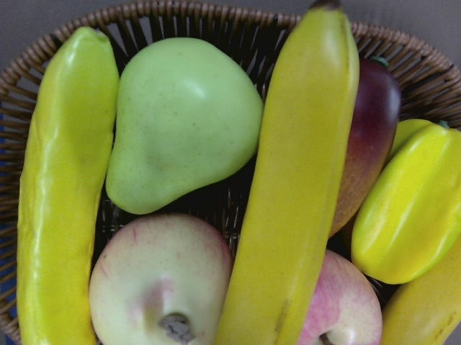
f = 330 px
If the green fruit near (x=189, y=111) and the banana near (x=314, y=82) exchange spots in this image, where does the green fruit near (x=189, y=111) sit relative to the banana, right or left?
right
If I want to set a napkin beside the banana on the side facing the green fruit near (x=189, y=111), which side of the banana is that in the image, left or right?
left
